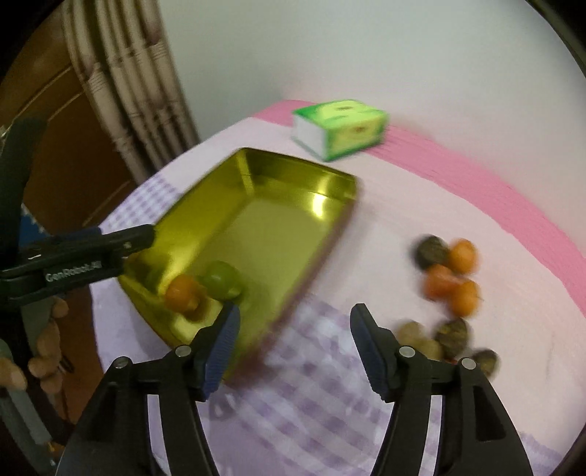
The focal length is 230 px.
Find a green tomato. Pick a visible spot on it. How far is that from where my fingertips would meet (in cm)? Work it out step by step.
Where the fingertips would meet: at (296, 310), depth ≈ 12.9 cm
Green tomato: at (222, 280), depth ≈ 19.2 cm
Ahead = object depth - fingertip depth = 19.2 - 12.9 = 6.3 cm
Right of the fingertips ≈ -6.4 cm
Down from the fingertips ≈ -0.8 cm
Straight-line distance = sqrt(ahead^2 + right^2 + down^2) = sqrt(6.3^2 + (-6.4)^2 + (-0.8)^2) = 9.0 cm
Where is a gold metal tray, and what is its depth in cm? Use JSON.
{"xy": [267, 214], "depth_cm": 27.0}
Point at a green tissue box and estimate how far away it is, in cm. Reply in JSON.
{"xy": [334, 129], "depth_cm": 28.2}
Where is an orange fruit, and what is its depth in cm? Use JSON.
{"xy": [462, 258], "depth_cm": 18.3}
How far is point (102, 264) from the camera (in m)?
0.096
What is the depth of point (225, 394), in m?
0.160
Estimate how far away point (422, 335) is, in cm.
15.6
